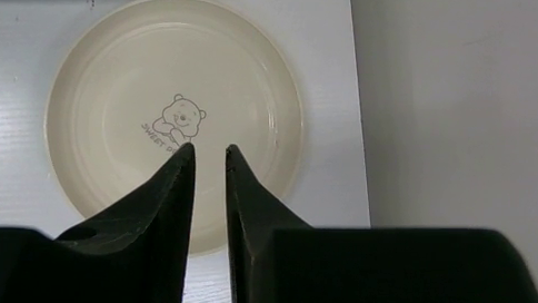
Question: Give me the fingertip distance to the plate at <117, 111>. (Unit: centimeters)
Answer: 21.1 centimeters

